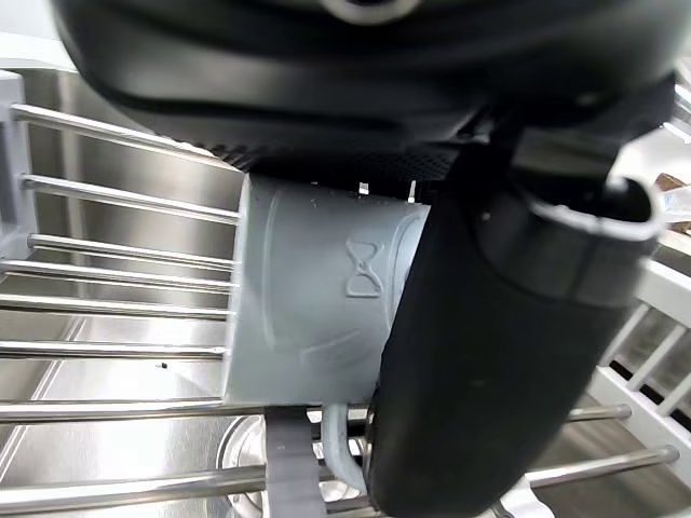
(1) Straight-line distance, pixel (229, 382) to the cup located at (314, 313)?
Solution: 2.6 cm
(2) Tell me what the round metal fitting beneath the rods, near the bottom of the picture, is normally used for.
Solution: Letting water drain away
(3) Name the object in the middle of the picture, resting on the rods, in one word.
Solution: Cup
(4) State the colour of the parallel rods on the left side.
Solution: The rods are silver.
